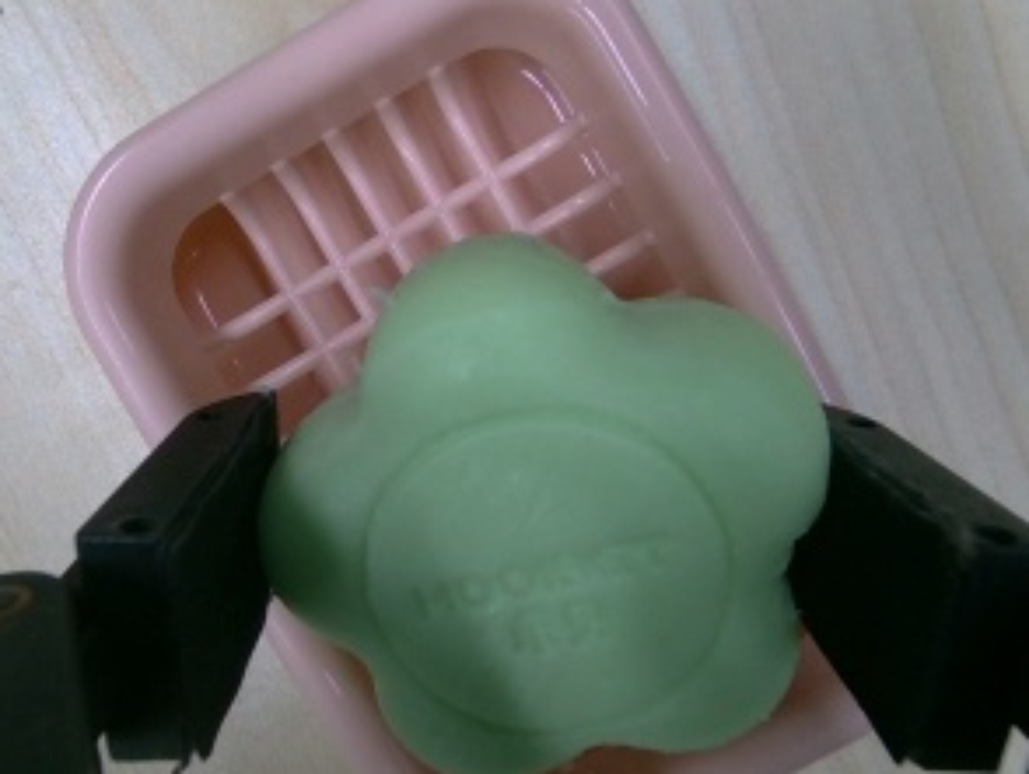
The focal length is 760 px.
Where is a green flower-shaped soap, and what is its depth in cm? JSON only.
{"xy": [547, 506], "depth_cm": 6.8}
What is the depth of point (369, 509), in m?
0.071
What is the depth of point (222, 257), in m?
0.119
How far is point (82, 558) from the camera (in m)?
0.065
